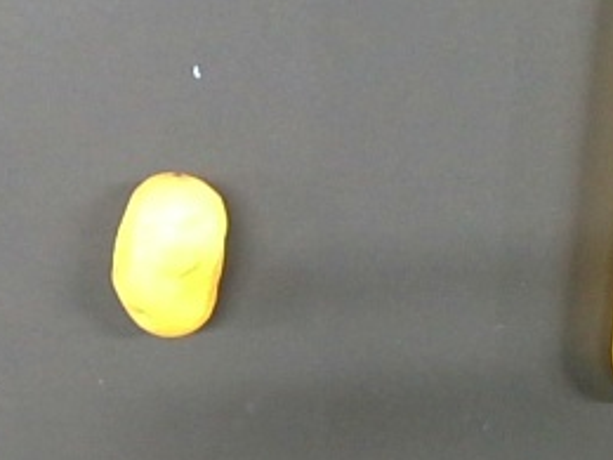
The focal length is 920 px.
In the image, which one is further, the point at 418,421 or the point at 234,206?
the point at 418,421

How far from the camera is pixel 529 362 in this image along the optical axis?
0.583 metres

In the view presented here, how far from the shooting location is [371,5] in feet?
1.726

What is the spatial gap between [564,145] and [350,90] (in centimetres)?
12.8

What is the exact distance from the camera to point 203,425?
0.560 metres

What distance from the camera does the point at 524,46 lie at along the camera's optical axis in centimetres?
54.4

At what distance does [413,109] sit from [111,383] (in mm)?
240

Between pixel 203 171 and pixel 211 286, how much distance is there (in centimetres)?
7.5

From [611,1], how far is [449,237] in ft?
0.507

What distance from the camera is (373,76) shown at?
0.534 metres

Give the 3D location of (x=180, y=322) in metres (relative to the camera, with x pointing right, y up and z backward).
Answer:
(-0.070, -0.051, -0.496)

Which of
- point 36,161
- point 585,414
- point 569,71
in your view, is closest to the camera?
point 36,161

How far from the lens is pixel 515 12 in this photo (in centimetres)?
53.9

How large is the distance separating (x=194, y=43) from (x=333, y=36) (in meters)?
0.077

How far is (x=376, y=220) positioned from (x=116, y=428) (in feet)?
0.663

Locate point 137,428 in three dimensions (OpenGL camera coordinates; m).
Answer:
(-0.105, -0.123, -0.554)

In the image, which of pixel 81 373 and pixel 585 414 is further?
pixel 585 414

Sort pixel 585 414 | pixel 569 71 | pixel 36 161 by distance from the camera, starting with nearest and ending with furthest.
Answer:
pixel 36 161 < pixel 569 71 < pixel 585 414

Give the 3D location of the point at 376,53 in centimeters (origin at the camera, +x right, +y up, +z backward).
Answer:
(3.6, 9.7, -53.2)

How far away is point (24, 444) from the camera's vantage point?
21.45 inches

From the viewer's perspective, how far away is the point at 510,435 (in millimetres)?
591

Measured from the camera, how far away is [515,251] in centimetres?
56.7

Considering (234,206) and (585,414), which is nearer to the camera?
(234,206)
